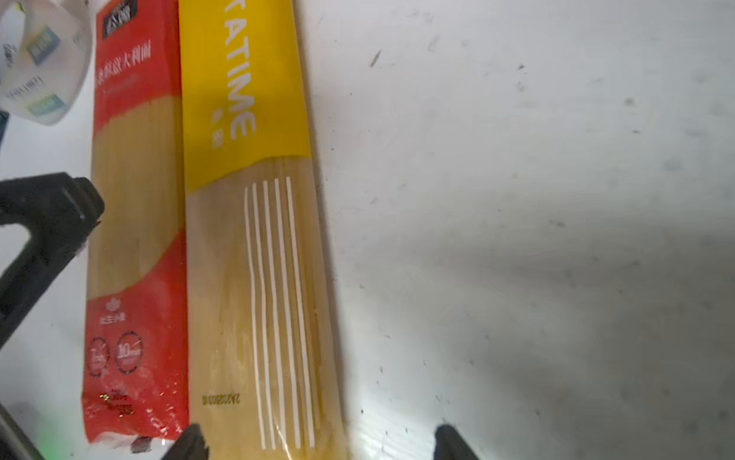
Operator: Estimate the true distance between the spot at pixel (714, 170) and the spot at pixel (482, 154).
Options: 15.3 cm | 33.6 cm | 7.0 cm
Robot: 7.0 cm
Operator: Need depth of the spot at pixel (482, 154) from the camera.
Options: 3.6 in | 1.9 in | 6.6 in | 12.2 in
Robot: 6.6 in
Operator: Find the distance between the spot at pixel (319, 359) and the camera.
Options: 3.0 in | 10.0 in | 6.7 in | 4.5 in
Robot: 6.7 in
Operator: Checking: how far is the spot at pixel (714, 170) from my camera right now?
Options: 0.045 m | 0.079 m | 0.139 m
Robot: 0.139 m
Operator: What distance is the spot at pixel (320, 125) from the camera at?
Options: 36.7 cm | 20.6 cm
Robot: 20.6 cm
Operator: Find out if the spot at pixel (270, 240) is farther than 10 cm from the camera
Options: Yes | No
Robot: Yes
